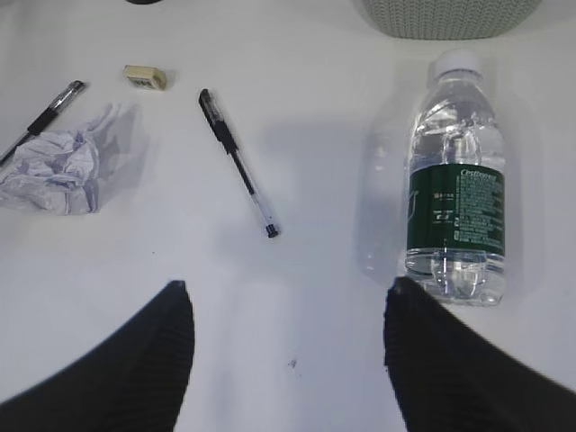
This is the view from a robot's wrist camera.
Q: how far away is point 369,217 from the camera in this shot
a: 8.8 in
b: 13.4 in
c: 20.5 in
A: b
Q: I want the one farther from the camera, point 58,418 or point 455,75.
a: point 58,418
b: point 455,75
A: b
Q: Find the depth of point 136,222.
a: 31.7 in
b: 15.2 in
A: b
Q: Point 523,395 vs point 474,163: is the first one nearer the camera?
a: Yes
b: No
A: a
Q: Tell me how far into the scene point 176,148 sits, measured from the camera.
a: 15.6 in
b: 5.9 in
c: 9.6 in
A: a
